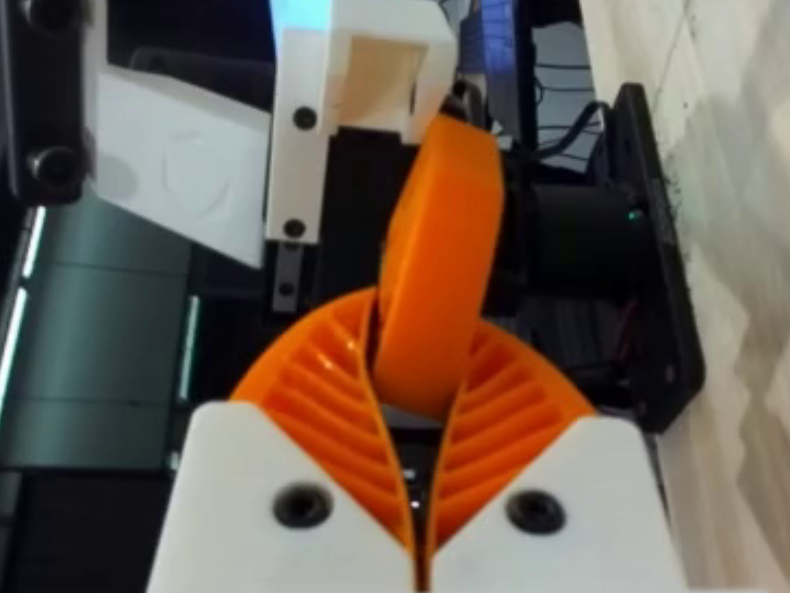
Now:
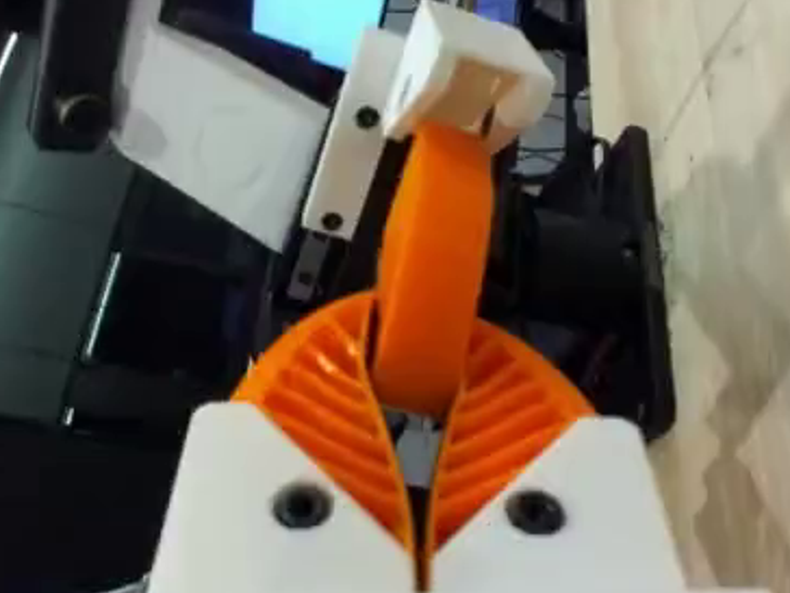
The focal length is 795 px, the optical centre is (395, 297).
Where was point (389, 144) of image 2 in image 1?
[331, 141]
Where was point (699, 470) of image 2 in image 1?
[734, 425]
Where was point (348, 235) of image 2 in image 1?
[315, 240]
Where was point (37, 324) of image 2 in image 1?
[128, 376]
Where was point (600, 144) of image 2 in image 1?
[600, 107]
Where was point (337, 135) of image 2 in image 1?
[280, 141]
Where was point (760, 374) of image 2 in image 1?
[777, 316]
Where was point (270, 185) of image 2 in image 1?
[235, 203]
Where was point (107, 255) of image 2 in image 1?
[185, 299]
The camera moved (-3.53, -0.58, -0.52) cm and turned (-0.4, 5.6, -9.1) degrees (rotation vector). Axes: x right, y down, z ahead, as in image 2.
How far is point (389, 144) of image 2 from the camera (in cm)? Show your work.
Same point in image 1: (331, 141)
Lens distortion: small
With the camera's turn undone = (331, 141) rotated by (0.4, -5.6, 9.1) degrees = (279, 119)
Parallax in x = 279 - 389 = -110 px
Pixels from centre = 279 - 395 = -116 px
Depth = (focal length * move right - pixels from centre * move ahead) / parallax = (795 * (-3.53) - (-116) * (-0.52)) / (-110) = (-2806.35 - 60.32) / (-110) = -2866.67 / (-110) = 26.1 cm
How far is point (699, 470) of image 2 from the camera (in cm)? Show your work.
Same point in image 1: (734, 425)
Lens distortion: small
With the camera's turn undone = (734, 425) rotated by (0.4, -5.6, 9.1) degrees = (623, 459)
Parallax in x = 623 - 699 = -76 px
Pixels from centre = 623 - 395 = 228 px
Depth = (focal length * move right - pixels from centre * move ahead) / parallax = (795 * (-3.53) - 228 * (-0.52)) / (-76) = (-2806.35 - (-118.56)) / (-76) = -2687.79 / (-76) = 35.4 cm
